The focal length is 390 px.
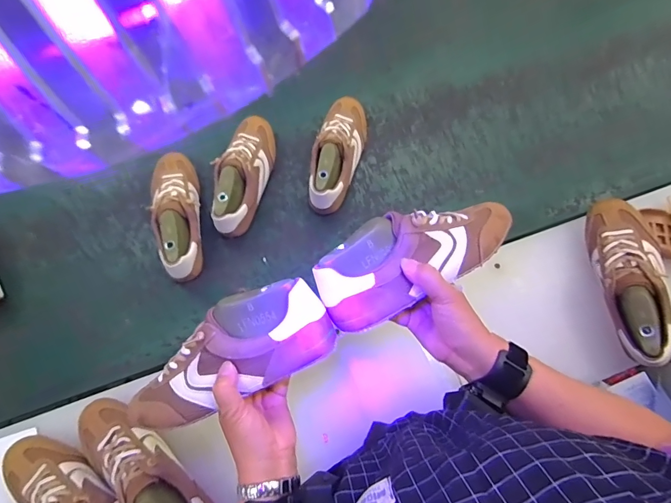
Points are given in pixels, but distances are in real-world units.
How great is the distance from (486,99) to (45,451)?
1.01 m

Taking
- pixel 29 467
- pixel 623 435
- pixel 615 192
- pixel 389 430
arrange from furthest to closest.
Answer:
pixel 615 192 > pixel 29 467 > pixel 389 430 > pixel 623 435

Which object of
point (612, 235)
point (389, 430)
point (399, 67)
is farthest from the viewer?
point (399, 67)

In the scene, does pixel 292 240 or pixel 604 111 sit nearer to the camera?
pixel 292 240

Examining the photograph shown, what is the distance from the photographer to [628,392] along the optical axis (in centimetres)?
82.3

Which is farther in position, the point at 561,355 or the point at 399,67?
the point at 399,67

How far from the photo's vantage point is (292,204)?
76.9cm

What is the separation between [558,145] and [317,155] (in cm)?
48.9

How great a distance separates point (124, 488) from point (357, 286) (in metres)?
0.40

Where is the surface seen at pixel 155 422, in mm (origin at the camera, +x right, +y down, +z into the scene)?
(-188, 179, 407)

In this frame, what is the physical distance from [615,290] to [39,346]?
3.108ft

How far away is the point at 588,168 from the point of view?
0.79m

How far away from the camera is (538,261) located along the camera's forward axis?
0.67 m

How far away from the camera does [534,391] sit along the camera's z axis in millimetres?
376

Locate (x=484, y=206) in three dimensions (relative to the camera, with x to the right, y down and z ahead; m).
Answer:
(0.183, -0.055, 0.485)

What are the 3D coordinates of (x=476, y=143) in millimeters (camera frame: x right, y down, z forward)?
(293, -225, 821)

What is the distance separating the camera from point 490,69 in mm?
886

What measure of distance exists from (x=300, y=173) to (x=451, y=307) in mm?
495

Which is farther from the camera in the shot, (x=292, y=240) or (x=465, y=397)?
(x=292, y=240)

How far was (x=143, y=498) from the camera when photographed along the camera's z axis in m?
0.47

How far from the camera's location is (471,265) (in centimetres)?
43.4

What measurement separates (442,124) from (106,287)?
741 millimetres

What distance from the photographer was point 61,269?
740mm
